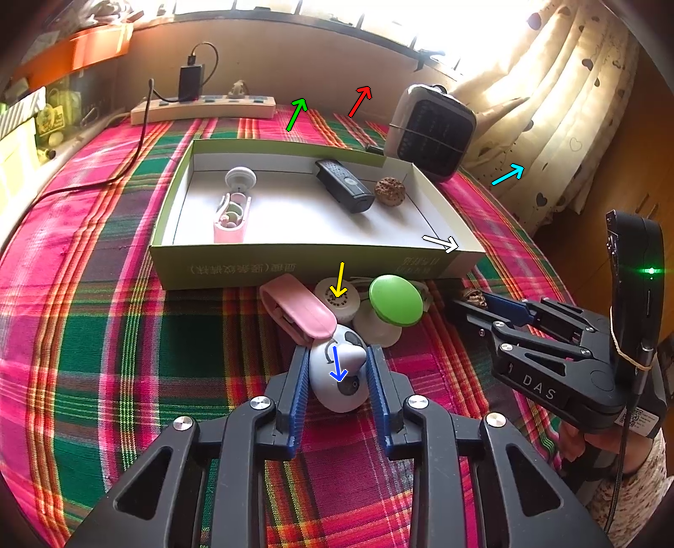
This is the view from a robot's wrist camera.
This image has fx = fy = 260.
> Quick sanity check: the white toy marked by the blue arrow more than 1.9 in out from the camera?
yes
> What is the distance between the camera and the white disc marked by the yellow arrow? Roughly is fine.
about 6 in
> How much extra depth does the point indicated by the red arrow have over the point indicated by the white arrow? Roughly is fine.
about 9 in
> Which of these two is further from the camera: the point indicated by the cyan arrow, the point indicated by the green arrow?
the point indicated by the cyan arrow
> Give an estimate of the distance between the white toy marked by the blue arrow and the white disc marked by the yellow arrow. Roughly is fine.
about 2 in
